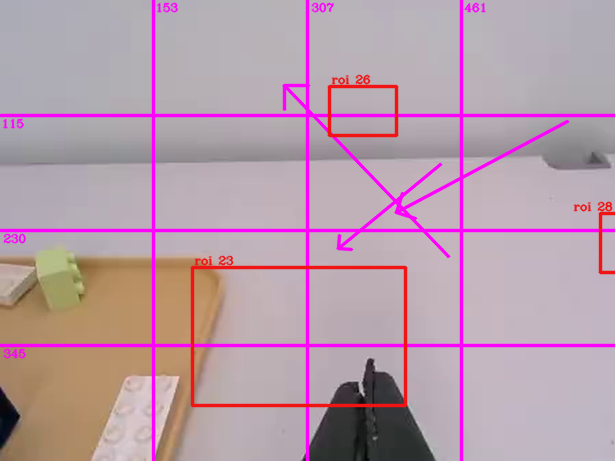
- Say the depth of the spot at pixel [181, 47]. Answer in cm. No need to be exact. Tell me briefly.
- Looks like 53 cm.
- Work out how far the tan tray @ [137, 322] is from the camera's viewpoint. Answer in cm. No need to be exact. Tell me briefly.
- That's 38 cm.
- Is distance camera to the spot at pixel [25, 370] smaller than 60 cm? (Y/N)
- Y
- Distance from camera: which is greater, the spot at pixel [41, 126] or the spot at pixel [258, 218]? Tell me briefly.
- It's the spot at pixel [41, 126].
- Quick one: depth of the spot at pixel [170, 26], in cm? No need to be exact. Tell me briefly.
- It's about 52 cm away.
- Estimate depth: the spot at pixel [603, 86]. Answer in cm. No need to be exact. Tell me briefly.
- 53 cm from the camera.
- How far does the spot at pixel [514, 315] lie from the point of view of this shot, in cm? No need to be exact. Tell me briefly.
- Roughly 36 cm.
